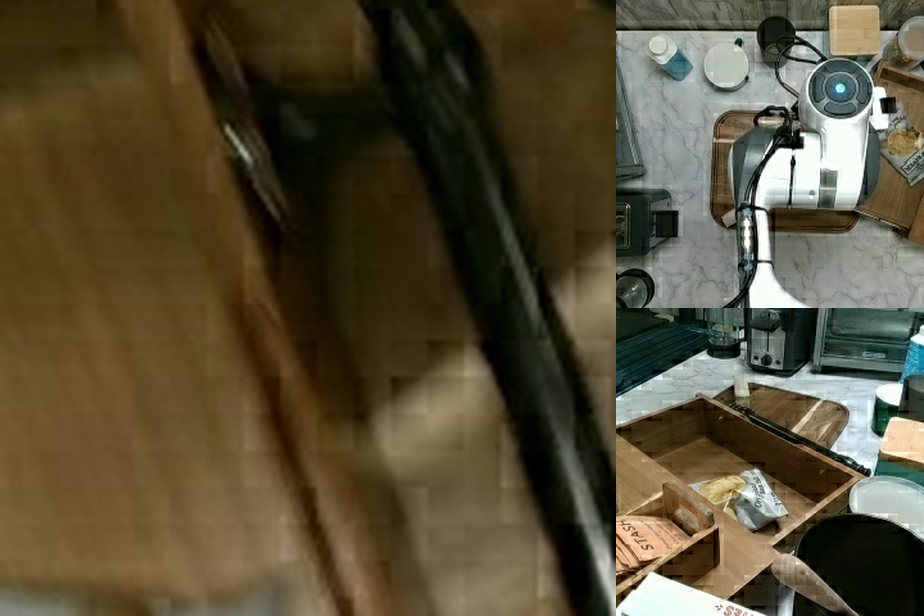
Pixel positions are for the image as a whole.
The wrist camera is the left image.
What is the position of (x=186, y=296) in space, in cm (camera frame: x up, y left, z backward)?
(0.3, 3.5, -41.3)

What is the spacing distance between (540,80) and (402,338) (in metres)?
0.088

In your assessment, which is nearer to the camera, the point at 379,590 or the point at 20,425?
the point at 379,590

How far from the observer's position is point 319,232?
0.424 m

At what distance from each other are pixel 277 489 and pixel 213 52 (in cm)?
12.6

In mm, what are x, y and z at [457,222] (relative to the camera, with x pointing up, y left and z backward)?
(21, -37, -351)

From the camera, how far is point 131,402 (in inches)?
16.25

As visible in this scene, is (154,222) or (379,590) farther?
(154,222)

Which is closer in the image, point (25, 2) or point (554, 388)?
point (554, 388)

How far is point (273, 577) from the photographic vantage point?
0.400 m

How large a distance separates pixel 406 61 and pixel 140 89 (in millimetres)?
97

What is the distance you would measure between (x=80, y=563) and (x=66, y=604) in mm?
26

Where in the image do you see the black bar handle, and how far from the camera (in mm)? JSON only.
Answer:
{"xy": [554, 448], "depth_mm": 336}

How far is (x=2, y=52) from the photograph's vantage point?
40.8 cm

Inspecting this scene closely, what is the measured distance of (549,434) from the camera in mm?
336

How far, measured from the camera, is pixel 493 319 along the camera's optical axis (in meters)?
0.343

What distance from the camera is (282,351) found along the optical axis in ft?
1.064

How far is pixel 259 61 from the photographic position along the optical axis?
44.4cm
